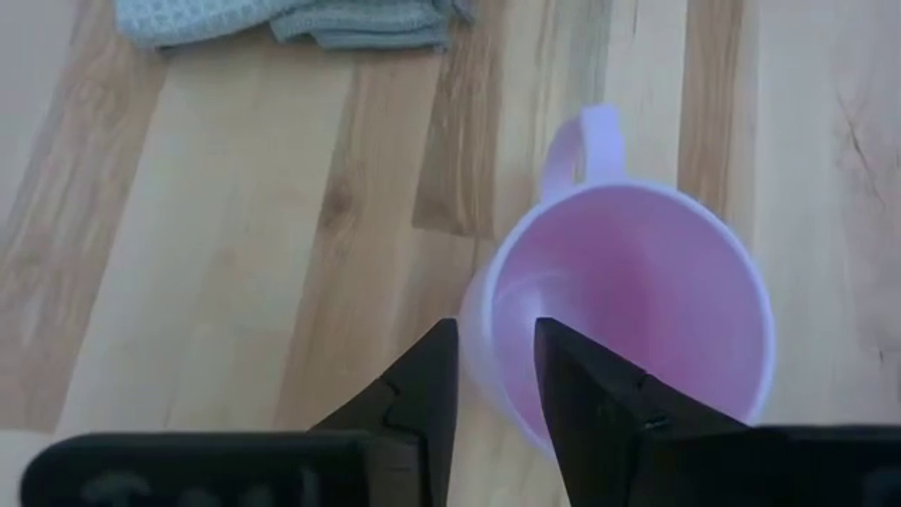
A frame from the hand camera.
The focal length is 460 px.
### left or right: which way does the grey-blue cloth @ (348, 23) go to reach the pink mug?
right

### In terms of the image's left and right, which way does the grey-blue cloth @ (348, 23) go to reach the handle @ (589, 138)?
right

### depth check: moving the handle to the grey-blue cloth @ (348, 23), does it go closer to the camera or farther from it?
farther

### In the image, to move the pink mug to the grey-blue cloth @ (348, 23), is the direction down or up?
up

